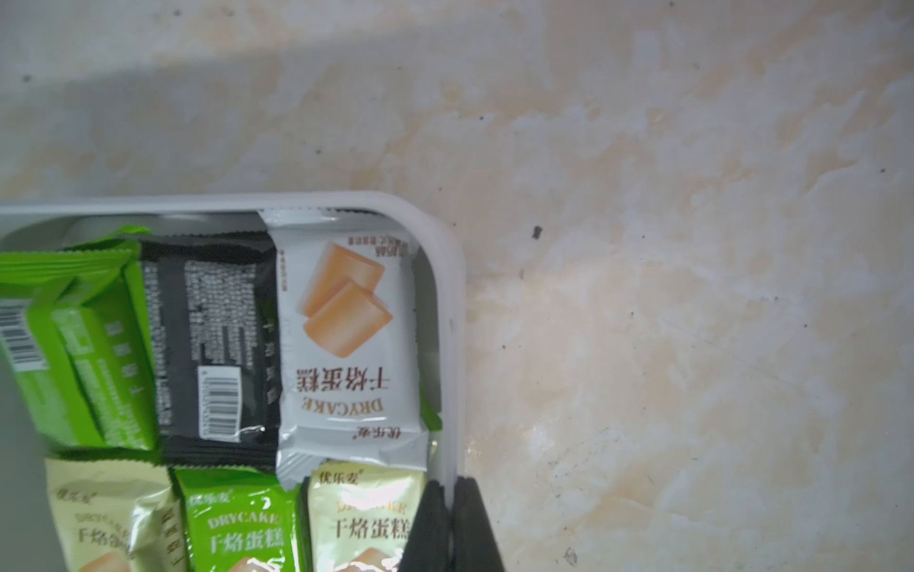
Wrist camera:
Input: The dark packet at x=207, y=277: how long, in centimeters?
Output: around 8.3 centimeters
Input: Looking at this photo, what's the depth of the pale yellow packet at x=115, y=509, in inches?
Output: around 5.0 inches
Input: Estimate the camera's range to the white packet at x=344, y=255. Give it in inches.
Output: around 4.5 inches
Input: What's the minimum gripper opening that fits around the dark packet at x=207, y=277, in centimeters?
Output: around 4.6 centimeters
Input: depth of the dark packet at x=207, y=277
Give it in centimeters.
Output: around 11.7 centimeters
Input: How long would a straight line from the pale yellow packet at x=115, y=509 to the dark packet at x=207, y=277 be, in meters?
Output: around 0.096 meters
